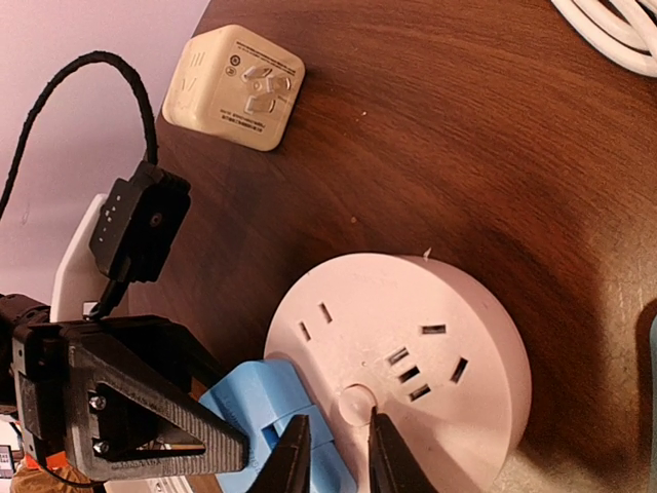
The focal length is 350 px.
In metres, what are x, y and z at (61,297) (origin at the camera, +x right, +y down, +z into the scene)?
(-0.128, 0.025, 0.128)

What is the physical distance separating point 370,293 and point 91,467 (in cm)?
13.8

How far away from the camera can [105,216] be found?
13.0cm

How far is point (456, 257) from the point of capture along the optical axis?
0.12 metres

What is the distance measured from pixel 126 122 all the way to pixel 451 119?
15.40 inches

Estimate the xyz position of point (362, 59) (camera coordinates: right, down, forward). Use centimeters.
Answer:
(1.5, -9.2, 15.6)

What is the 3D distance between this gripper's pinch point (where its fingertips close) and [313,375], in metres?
0.03

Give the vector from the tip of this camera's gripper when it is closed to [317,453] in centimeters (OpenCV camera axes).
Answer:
(-0.7, 1.5, 1.0)

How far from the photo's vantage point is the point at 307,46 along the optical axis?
185mm

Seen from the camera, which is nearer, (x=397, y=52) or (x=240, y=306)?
(x=397, y=52)

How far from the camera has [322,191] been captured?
16.5 centimetres

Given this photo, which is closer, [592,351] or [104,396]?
[592,351]

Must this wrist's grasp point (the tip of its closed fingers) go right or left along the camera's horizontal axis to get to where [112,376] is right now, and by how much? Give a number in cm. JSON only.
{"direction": "left", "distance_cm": 8.5}

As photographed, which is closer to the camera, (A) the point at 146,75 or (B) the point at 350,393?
(B) the point at 350,393

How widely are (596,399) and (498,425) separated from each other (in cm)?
4.1

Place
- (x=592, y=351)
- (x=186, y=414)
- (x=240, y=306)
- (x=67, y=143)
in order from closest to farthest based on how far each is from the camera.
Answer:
1. (x=592, y=351)
2. (x=186, y=414)
3. (x=240, y=306)
4. (x=67, y=143)

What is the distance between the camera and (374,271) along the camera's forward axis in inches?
4.15

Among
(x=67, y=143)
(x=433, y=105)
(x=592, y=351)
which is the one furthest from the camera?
(x=67, y=143)

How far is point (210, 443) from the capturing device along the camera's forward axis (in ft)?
0.35

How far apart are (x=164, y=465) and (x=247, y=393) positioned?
0.160 ft

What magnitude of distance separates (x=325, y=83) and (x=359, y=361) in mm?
139

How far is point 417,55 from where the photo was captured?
0.14m

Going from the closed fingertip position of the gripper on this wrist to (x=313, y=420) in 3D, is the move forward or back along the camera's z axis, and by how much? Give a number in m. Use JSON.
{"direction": "forward", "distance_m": 0.018}

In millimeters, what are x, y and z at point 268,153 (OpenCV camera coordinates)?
(-38, -53, 197)

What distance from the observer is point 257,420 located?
4.45 inches

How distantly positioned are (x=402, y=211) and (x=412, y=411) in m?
0.08

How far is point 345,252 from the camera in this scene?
6.00 inches
